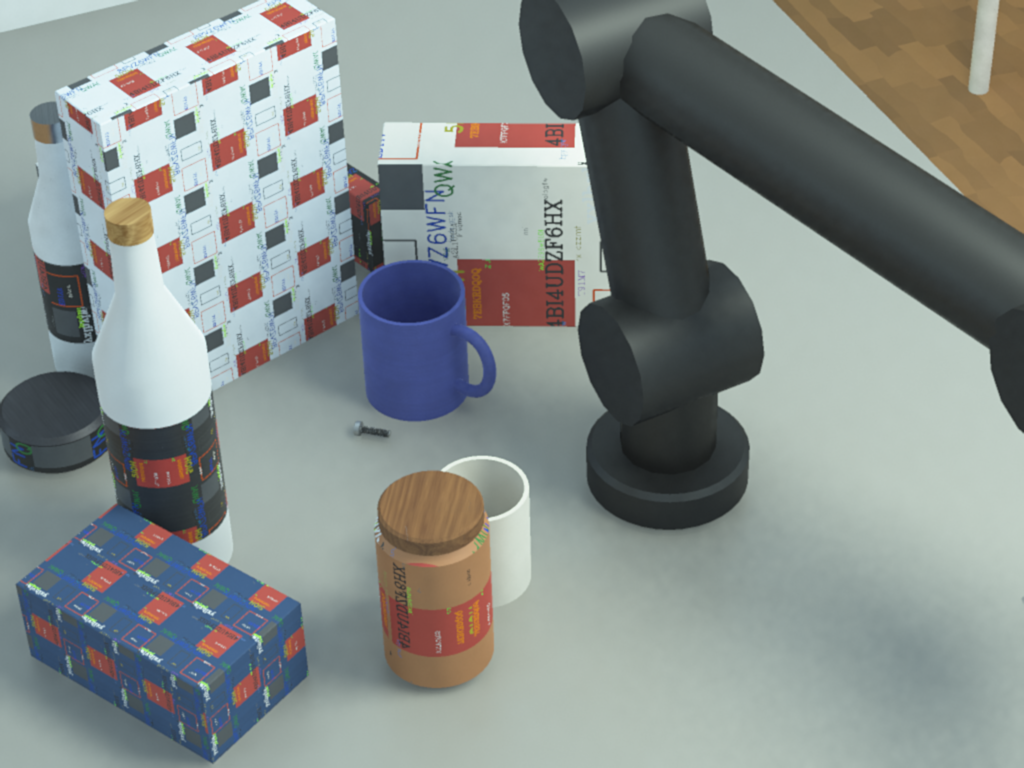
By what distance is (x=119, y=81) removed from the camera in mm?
1728

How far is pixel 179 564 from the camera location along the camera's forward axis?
5.406 ft

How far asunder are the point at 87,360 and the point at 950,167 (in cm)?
171.3

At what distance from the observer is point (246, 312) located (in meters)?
1.875

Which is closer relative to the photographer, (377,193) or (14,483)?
(14,483)

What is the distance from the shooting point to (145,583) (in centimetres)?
163.5

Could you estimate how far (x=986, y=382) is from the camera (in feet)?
6.170

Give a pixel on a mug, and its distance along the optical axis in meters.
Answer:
[420,352], 1.819 meters

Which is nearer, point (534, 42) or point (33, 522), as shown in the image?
point (534, 42)

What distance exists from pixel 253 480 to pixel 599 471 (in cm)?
25.9

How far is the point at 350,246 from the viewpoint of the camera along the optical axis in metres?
1.918

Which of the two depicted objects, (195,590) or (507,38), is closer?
(195,590)

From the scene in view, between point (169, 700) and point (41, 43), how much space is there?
0.892 meters

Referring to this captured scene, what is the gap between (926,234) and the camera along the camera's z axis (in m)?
1.489

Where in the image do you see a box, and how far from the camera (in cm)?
(164, 631), 160.0 cm

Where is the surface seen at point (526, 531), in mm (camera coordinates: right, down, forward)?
(10, 101, 1690)

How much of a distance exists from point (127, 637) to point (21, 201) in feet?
2.012

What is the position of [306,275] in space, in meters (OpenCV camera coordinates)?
(-0.159, -0.084, 1.900)

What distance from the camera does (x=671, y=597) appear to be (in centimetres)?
171.2
